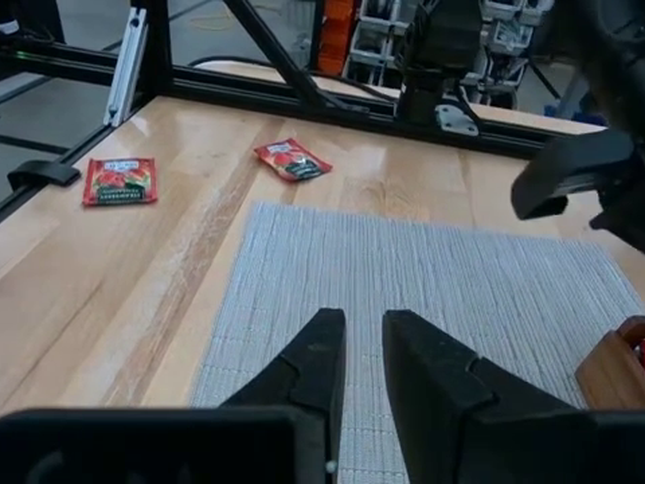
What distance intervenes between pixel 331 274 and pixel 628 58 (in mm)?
240

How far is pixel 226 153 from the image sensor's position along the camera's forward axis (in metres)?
0.499

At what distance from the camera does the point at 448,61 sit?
1.725 feet

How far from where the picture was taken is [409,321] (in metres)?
0.093

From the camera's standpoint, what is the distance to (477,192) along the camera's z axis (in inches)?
19.64

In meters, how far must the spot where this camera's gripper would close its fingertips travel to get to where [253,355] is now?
0.203

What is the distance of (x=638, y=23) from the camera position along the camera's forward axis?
22.1 cm

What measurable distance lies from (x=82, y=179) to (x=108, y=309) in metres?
0.182

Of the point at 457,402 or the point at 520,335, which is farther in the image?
the point at 520,335

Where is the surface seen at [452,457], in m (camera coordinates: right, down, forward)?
(0.019, 0.032, 0.064)

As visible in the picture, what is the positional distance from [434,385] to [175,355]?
0.827 ft

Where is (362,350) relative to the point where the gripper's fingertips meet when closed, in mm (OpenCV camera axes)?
(18, 58, 200)

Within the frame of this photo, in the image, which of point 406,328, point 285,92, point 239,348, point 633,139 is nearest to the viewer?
point 406,328

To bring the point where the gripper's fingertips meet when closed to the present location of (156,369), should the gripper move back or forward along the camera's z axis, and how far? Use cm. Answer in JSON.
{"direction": "forward", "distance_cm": 16.9}

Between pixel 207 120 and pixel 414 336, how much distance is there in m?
0.534

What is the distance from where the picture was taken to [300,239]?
0.396 metres

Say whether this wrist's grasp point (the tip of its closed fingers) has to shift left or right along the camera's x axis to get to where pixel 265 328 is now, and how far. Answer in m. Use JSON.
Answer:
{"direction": "left", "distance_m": 0.051}

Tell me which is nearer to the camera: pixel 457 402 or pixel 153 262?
pixel 457 402

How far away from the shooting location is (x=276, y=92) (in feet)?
1.984

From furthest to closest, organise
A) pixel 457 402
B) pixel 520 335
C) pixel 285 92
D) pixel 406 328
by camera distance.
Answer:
pixel 285 92 > pixel 520 335 > pixel 406 328 > pixel 457 402

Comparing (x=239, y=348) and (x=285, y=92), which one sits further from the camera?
(x=285, y=92)

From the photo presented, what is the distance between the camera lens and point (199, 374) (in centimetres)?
27.9

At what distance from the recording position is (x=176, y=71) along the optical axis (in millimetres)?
608

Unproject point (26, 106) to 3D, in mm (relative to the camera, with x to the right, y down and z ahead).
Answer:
(-1570, -715, 2284)

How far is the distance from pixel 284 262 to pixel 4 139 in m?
2.248

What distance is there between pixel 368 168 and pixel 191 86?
0.277 metres

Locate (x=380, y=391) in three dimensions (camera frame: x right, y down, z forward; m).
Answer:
(0.038, 0.098, 0.284)
